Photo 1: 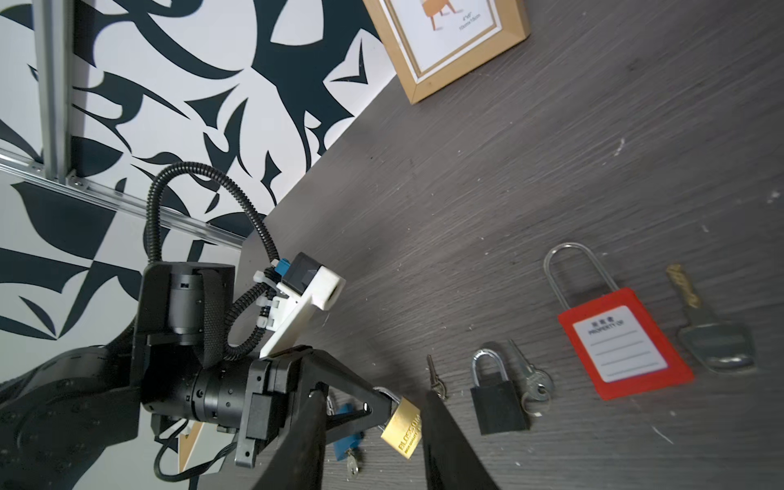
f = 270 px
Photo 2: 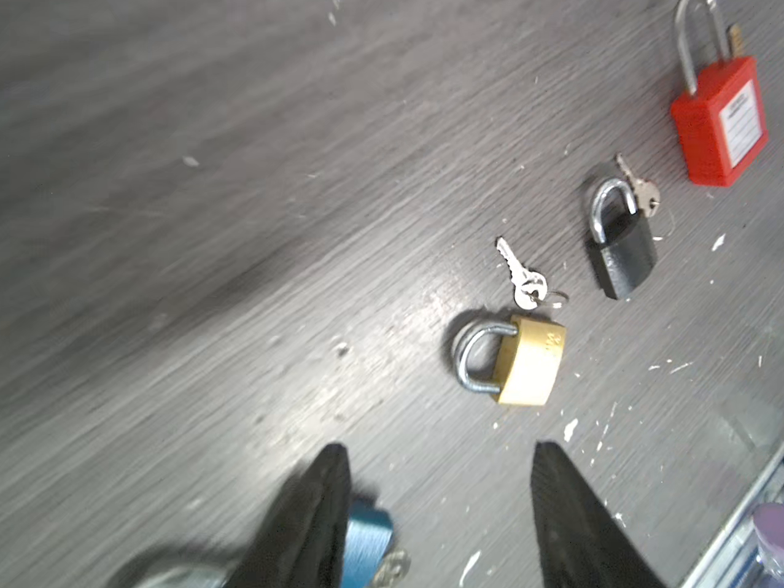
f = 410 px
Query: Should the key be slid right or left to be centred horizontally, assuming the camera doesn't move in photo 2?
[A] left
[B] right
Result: A
